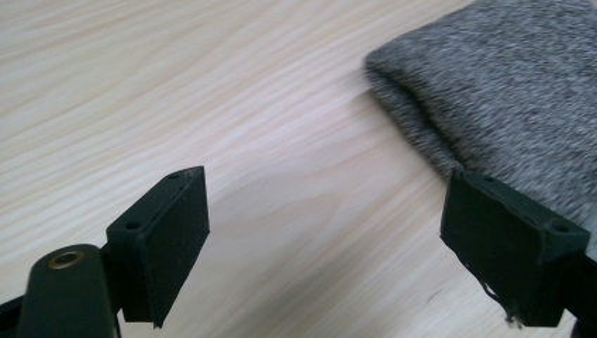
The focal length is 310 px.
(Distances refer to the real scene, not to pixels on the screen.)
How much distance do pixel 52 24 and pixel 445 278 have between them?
0.260 meters

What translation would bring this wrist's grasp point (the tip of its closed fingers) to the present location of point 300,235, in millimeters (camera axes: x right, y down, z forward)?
(-9, 23, 27)

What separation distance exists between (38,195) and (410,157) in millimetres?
182

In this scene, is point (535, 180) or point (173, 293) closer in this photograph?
point (173, 293)

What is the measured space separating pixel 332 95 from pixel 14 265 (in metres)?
0.169

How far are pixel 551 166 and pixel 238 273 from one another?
14.7cm

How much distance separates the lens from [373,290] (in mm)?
133

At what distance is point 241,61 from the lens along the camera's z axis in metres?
0.180

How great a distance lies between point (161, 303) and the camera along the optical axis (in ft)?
0.229

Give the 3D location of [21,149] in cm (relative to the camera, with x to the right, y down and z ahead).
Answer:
(-13.8, -1.0, 15.2)

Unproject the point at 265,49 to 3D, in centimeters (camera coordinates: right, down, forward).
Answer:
(-2.0, -7.2, 18.4)

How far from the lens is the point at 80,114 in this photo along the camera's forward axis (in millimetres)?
161

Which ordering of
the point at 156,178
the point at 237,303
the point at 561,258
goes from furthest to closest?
the point at 156,178
the point at 237,303
the point at 561,258

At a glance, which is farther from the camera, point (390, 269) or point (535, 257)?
point (390, 269)

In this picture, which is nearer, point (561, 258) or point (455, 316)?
point (561, 258)

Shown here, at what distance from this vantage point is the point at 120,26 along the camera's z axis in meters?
0.186

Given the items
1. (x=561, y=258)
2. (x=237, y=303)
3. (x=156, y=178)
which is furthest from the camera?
(x=156, y=178)

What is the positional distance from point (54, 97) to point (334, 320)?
0.183 metres

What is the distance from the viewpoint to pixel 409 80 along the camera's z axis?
148 millimetres

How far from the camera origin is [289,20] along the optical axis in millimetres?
195

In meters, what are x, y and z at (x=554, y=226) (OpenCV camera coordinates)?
(0.055, 0.012, 0.065)

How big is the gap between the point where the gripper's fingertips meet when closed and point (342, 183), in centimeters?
4.0

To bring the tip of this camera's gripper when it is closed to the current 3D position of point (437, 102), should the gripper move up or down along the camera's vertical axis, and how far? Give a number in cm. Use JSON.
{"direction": "up", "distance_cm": 3.9}

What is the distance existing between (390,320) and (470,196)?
72mm

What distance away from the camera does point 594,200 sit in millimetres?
135

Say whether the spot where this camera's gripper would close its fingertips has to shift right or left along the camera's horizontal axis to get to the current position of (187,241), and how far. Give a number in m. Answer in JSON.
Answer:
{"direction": "left", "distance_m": 0.040}

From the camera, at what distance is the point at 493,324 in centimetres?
12.9
